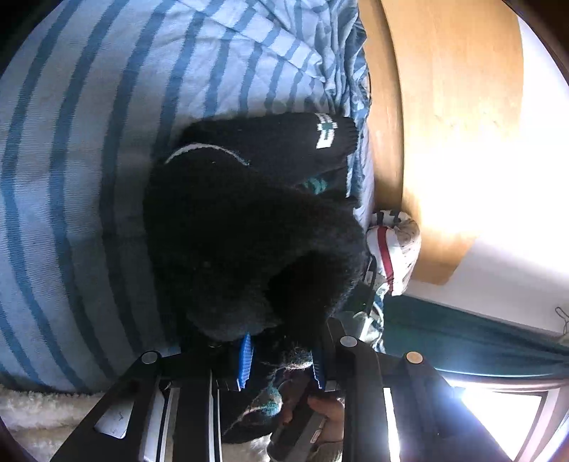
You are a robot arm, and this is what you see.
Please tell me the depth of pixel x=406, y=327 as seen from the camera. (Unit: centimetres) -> 111 centimetres from the camera.
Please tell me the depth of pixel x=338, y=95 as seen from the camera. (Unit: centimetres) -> 33 centimetres from the camera.
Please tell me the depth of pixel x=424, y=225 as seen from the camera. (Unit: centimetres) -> 70 centimetres from the camera.
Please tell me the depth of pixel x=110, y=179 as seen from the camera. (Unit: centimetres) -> 12 centimetres from the camera.
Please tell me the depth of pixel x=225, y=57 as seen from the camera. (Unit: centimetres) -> 15 centimetres from the camera.
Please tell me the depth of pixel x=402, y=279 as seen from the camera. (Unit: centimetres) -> 71 centimetres from the camera.
